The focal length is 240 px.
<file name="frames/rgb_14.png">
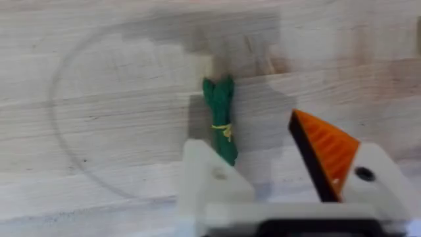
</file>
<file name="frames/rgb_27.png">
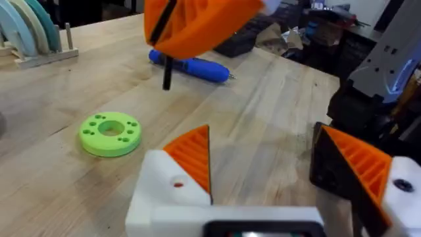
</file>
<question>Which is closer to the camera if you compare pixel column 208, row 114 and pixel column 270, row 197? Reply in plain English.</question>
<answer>Between pixel column 208, row 114 and pixel column 270, row 197, the lens is nearest to pixel column 270, row 197.</answer>
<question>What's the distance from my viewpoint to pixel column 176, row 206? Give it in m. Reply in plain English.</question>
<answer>Pixel column 176, row 206 appears at a camera distance of 0.110 m.</answer>
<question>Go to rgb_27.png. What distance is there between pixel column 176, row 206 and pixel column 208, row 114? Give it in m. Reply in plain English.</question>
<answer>The direct distance between pixel column 176, row 206 and pixel column 208, row 114 works out to 0.385 m.</answer>
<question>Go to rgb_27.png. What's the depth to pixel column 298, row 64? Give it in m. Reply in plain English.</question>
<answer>Along the camera's viewing axis, pixel column 298, row 64 is 0.876 m out.</answer>
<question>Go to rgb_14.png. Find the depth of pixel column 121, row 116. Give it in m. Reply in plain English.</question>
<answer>The camera sees pixel column 121, row 116 at a depth of 0.271 m.</answer>
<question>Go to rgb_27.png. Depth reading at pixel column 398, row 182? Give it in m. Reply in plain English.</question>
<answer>Looking through the camera, pixel column 398, row 182 is about 0.141 m away.</answer>
